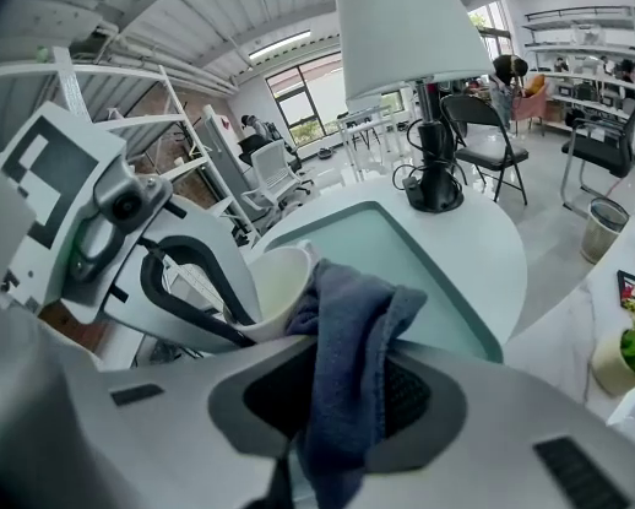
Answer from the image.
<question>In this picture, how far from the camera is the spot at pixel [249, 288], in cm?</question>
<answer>approx. 12.9 cm</answer>
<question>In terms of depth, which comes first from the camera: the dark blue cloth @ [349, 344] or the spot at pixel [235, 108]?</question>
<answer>the dark blue cloth @ [349, 344]</answer>
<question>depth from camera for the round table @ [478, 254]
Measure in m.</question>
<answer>approx. 0.174 m</answer>
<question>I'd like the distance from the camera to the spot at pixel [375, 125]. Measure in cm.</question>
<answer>approx. 221.3 cm</answer>
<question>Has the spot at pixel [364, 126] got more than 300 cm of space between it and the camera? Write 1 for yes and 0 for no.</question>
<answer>0</answer>
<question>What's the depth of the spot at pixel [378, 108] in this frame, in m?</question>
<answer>approx. 1.870 m</answer>
